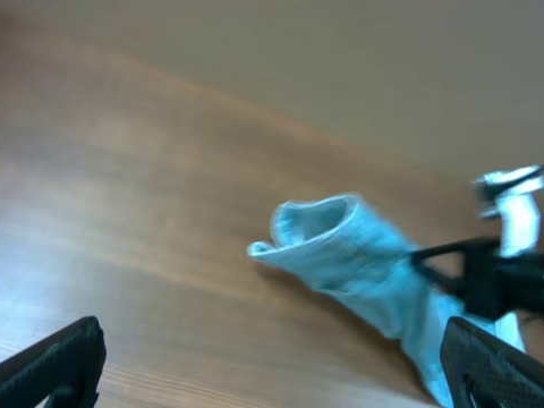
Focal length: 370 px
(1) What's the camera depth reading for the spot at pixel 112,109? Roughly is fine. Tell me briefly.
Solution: Approximately 62cm.
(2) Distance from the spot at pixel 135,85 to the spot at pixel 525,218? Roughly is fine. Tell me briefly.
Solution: Close to 61cm.
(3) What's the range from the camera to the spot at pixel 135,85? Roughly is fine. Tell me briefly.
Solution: Roughly 65cm from the viewpoint.
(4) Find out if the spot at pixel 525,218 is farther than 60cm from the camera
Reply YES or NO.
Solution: NO
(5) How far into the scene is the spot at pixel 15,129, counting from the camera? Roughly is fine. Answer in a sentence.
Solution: It's about 55cm away.
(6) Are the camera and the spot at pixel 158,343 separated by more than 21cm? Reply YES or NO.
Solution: YES
